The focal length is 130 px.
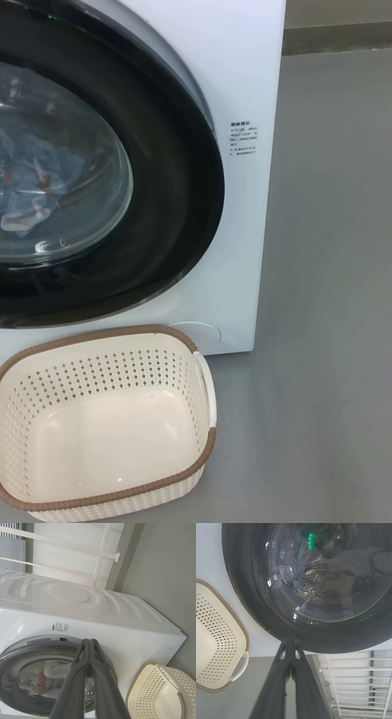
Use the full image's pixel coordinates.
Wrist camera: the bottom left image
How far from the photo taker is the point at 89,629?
392 mm

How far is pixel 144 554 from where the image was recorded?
2.806 feet

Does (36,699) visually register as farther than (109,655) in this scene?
Yes

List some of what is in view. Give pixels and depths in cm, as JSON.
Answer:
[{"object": "basket", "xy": [167, 691], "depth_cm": 54.3}, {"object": "washing machine", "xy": [80, 613], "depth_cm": 41.0}]

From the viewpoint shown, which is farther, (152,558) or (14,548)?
(14,548)

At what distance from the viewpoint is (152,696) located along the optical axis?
560 mm

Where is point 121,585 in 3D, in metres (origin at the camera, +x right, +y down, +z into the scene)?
(0.184, -0.282, 1.067)

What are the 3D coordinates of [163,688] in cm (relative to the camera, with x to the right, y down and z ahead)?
(26.1, 26.9, 54.3)

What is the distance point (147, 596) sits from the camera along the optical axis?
75.9 cm

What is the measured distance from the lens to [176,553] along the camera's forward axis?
602 millimetres

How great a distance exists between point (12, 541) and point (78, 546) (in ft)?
1.579

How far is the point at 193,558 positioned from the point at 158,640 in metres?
0.349

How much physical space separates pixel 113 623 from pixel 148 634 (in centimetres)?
12.1

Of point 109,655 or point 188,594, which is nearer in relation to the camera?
point 109,655

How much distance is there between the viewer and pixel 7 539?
34.35 inches

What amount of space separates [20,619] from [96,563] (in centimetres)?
87.6

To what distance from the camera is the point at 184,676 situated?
0.419 metres

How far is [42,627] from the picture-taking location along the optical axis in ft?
1.207
